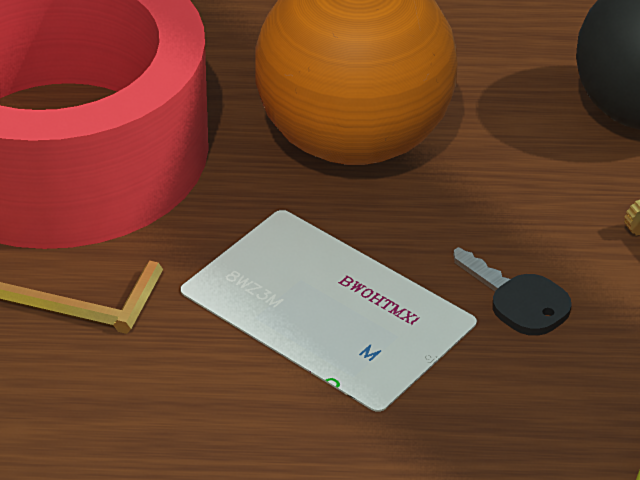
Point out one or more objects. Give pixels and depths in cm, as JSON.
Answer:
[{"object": "key", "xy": [520, 297], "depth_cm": 63.4}]

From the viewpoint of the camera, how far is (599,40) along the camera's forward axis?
676 millimetres

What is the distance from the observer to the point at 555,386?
61.0 centimetres

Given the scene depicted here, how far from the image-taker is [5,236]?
25.67 inches

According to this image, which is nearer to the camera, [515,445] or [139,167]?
[515,445]

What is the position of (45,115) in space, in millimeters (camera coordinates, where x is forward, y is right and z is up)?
(630, -91, 41)

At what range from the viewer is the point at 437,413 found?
60.0 centimetres

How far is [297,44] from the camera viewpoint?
25.54 inches

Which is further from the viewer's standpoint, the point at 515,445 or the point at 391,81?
the point at 391,81

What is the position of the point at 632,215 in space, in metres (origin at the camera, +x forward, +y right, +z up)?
(0.655, 0.107, 0.008)

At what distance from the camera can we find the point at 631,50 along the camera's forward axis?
0.67 metres

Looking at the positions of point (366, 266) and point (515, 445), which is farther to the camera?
point (366, 266)

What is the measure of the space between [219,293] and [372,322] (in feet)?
0.17

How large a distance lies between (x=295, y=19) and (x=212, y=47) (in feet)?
0.30

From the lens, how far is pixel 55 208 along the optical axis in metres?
0.64

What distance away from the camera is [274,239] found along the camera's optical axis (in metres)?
0.66

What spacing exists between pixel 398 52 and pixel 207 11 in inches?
5.30

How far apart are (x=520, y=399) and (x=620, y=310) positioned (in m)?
0.06
